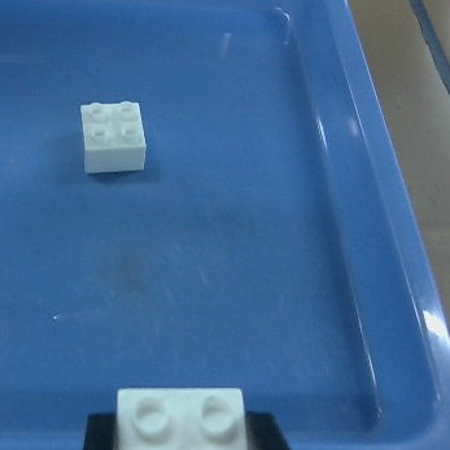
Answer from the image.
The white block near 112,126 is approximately three centimetres in width.
